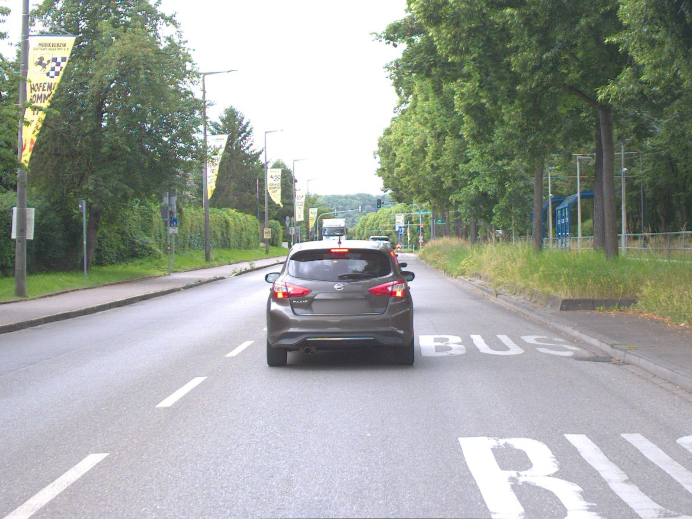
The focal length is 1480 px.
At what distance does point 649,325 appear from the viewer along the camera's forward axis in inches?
925

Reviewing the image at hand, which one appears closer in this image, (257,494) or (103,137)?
(257,494)

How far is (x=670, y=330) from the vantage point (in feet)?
73.0

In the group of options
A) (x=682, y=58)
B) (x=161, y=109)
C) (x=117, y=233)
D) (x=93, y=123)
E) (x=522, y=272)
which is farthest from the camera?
(x=117, y=233)

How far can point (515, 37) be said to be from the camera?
32.0 meters

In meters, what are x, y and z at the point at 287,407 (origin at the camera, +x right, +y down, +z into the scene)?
(-0.53, 1.33, 13.43)

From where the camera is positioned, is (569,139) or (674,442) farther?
(569,139)

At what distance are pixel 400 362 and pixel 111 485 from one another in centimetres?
924

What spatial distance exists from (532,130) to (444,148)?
33989 mm

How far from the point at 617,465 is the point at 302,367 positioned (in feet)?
26.4

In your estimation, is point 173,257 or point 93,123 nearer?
point 93,123

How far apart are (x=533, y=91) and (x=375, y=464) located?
86.9 ft

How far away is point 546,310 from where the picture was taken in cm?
2969

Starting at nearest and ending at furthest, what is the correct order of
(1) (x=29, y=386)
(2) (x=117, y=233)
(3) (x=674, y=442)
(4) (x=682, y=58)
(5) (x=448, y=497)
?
(5) (x=448, y=497)
(3) (x=674, y=442)
(1) (x=29, y=386)
(4) (x=682, y=58)
(2) (x=117, y=233)

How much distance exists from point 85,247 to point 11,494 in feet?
174

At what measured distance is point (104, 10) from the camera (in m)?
56.8

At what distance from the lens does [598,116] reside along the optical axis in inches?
1586

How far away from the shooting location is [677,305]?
83.8 feet

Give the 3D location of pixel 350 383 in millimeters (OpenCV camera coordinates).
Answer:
(46, 1307, 15671)

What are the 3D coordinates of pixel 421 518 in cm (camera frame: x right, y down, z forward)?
(42, 143, 823)

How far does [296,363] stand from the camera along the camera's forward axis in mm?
17944

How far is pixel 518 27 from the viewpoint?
1245 inches

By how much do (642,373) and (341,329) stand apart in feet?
11.4
